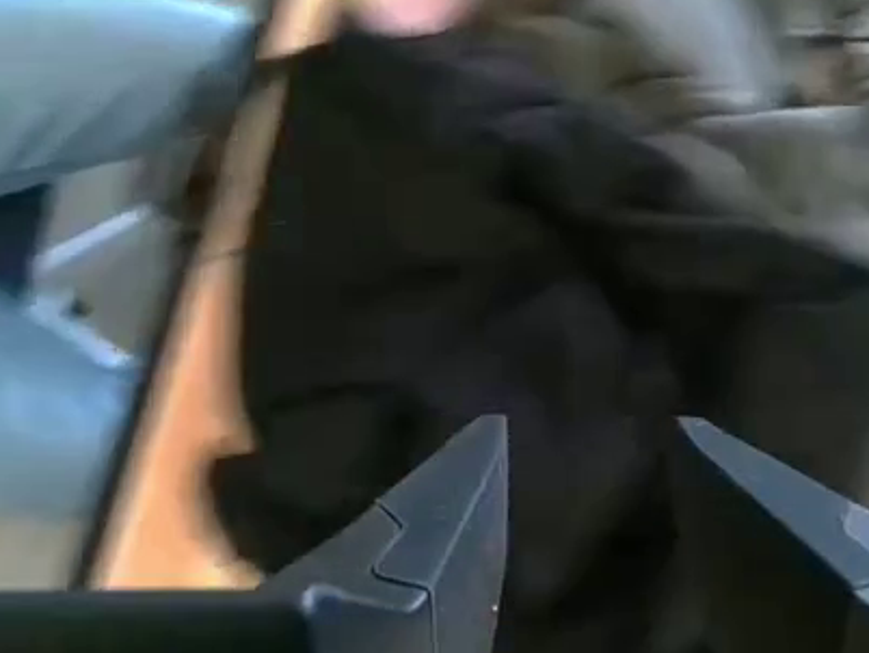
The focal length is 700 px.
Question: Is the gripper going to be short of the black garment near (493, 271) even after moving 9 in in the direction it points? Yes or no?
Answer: no

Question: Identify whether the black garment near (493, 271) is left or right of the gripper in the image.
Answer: Left!

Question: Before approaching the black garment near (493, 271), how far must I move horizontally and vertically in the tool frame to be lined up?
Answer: 0.9 in left / 0.9 in down

